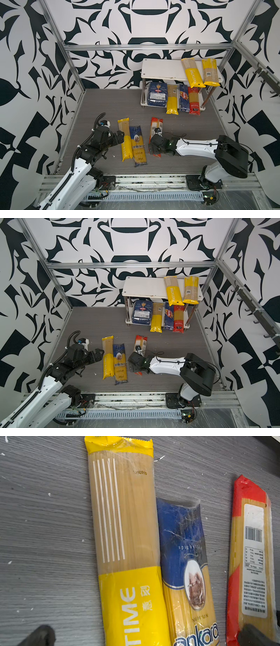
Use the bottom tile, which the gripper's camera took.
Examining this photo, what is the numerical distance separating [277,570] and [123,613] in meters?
0.33

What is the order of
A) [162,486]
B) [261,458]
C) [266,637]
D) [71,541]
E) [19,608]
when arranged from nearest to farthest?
[266,637], [19,608], [71,541], [162,486], [261,458]

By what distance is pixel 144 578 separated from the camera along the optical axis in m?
0.20

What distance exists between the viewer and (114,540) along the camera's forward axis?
20.3 cm

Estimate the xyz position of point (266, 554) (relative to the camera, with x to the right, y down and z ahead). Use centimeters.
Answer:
(20.1, 1.9, 30.3)

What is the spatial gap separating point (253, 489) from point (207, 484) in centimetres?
8.2

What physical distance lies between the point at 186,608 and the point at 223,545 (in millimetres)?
136

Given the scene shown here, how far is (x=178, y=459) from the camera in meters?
0.30

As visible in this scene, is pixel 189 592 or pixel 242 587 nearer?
pixel 189 592

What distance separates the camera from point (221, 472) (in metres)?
0.34

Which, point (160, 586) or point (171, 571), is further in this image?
point (171, 571)

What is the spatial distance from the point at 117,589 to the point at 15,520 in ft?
0.39

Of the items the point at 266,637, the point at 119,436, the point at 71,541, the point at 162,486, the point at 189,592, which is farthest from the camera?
the point at 162,486

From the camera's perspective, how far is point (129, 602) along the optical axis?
19.1 centimetres

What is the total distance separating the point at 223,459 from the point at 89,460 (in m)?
0.25

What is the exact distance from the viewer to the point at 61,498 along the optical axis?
21.2cm

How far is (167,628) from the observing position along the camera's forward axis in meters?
0.21

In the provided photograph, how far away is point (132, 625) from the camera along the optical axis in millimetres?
188

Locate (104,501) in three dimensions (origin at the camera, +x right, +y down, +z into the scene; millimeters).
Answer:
(-38, -42, 210)

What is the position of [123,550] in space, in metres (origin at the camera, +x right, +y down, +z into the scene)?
(-0.016, 0.008, 0.200)

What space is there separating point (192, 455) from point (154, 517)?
0.15 metres

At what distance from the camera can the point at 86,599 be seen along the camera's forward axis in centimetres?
21.0

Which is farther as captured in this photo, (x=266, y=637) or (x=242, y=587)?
(x=242, y=587)
